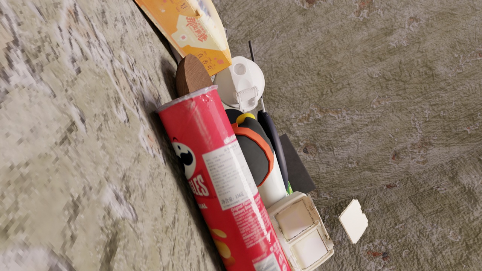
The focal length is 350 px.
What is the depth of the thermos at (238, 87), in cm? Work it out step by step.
Opposite edges: (250, 59), (228, 106)
Real size across the view ≈ 10.7 cm
Apparent size = sqrt((250 - 228)^2 + (106 - 59)^2) = 52 px
Depth = focal length * real size / apparent size = 350 * 10.7 / 52 = 72.0 cm
